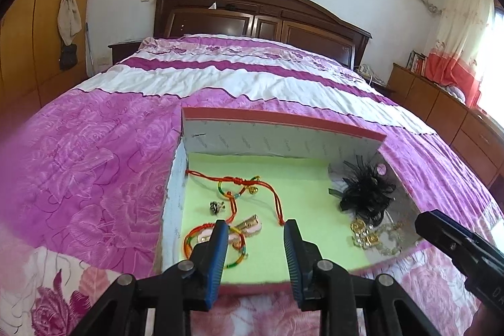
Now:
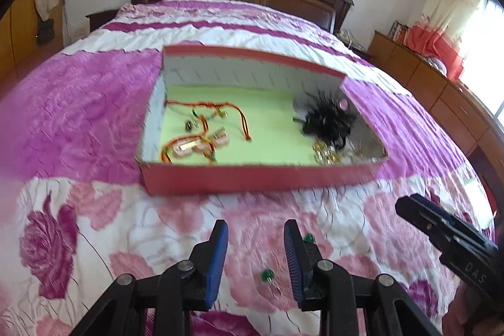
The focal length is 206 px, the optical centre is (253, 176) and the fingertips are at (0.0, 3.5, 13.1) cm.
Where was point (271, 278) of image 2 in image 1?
out of view
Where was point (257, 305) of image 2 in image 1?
out of view
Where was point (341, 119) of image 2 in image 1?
[380, 190]
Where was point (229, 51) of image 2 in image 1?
[260, 115]
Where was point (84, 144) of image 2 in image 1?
[95, 215]
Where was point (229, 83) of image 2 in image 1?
[259, 151]
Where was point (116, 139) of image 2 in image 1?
[131, 217]
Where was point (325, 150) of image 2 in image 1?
[364, 230]
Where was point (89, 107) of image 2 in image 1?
[100, 169]
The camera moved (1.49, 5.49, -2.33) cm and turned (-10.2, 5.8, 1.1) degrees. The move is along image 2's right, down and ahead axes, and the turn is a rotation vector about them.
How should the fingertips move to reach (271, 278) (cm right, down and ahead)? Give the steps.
Same point in image 1: out of view, so can't triangulate
Depth by eye ≈ 14.8 cm
Right of the camera ≈ 1.4 cm
Down from the camera ≈ 8.1 cm
From the fingertips = (right, down, depth) − fingertips = (1.4, 8.1, 14.8) − (0.0, 3.5, 13.1) = (1.4, 4.6, 1.7) cm
Would closing now pinch that exact spot? no
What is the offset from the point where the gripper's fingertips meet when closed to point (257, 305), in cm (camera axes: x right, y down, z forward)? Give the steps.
Same point in image 1: out of view, so can't triangulate
Depth by eye ≈ 13.2 cm
Right of the camera ≈ 0.3 cm
Down from the camera ≈ 9.7 cm
From the fingertips = (right, down, depth) − fingertips = (0.3, 9.7, 13.2) − (0.0, 3.5, 13.1) = (0.3, 6.2, 0.1) cm
Would closing now pinch that exact spot? no
